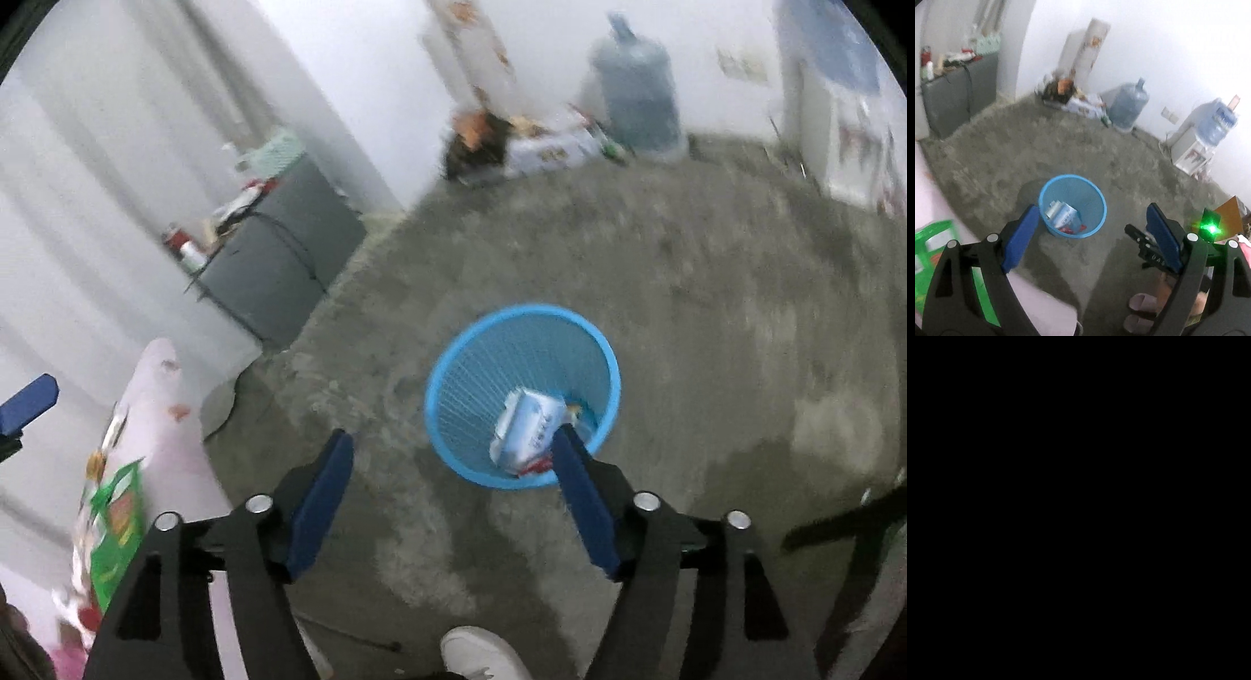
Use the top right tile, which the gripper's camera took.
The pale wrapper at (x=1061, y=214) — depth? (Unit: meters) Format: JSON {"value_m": 0.643}
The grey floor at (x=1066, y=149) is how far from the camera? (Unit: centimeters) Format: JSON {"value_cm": 99.8}
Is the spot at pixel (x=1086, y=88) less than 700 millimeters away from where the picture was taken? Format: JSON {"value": false}
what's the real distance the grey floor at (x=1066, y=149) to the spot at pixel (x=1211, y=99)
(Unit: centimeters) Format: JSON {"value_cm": 133.7}
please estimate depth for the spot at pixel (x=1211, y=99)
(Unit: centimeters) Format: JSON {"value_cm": 96.4}
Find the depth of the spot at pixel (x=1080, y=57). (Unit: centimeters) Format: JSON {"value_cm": 105.9}
